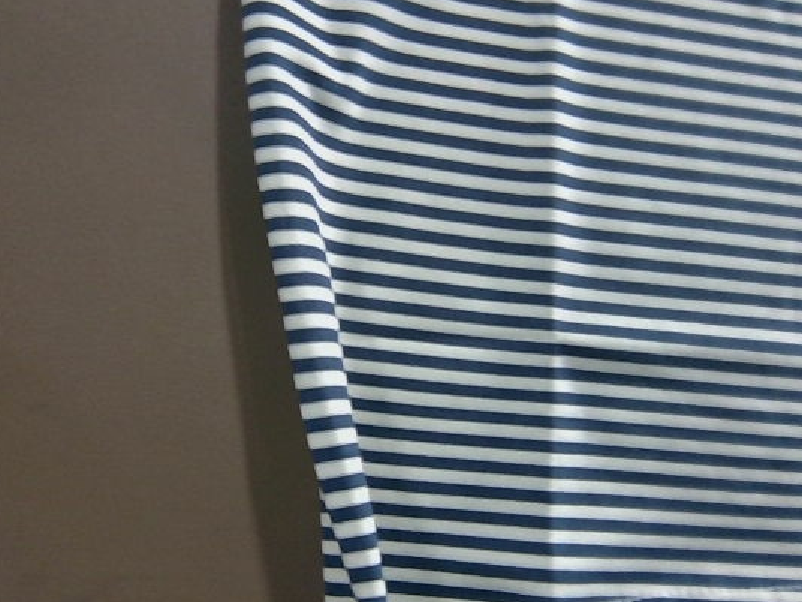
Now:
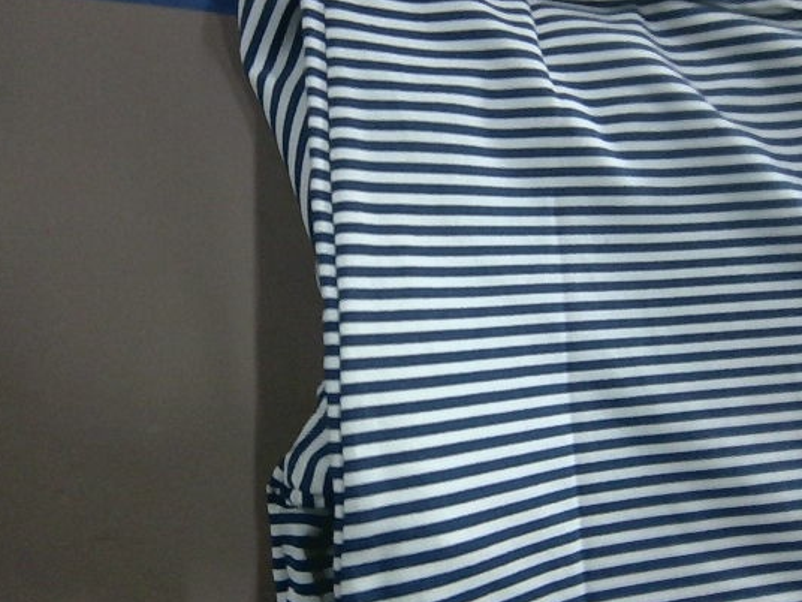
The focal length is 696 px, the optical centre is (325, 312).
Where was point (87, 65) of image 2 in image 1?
out of view
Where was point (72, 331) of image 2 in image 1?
out of view
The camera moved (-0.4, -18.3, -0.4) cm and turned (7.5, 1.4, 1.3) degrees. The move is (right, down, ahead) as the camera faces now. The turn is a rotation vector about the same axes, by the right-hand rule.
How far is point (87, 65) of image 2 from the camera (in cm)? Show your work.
Match in image 1: out of view, so can't triangulate
Depth by eye ≈ 21.4 cm
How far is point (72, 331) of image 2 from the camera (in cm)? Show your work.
Match in image 1: out of view, so can't triangulate
Depth by eye ≈ 20.0 cm
